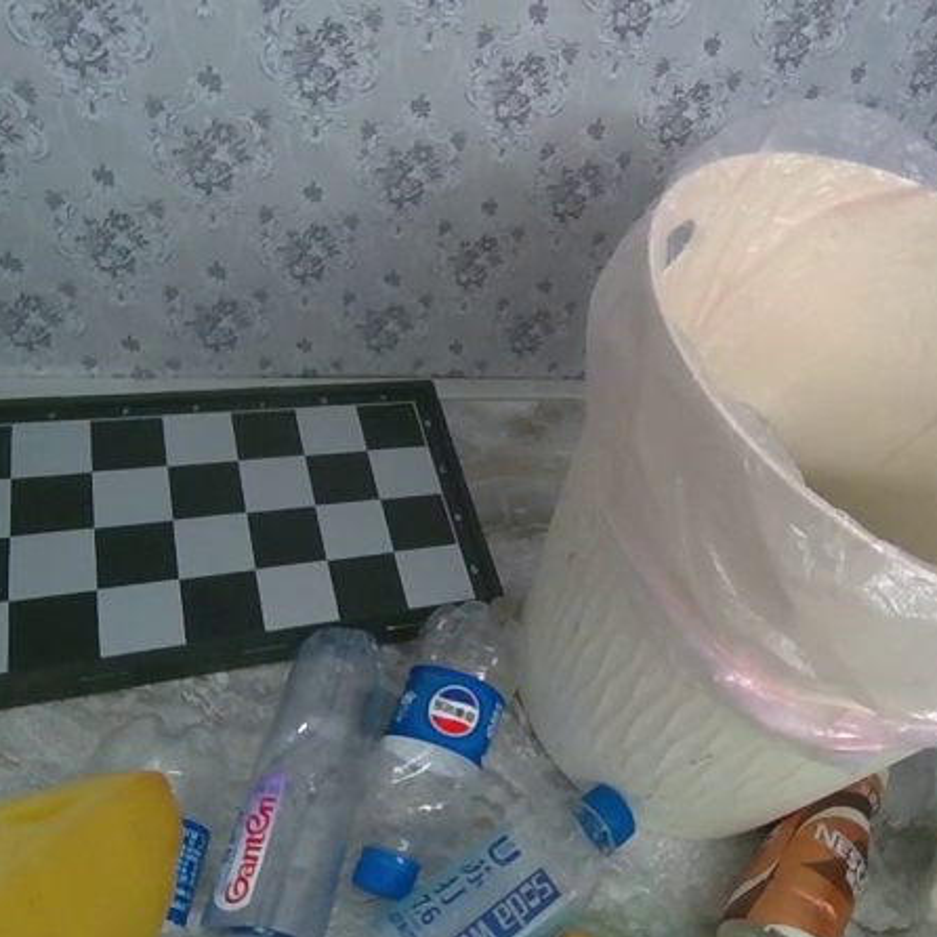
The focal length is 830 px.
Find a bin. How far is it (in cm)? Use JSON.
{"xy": [898, 498], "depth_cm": 50.9}
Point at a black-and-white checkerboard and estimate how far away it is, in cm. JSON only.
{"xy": [91, 545], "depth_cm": 44.6}
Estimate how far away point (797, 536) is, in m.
0.252
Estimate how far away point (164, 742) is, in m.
0.383
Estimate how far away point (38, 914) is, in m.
0.071
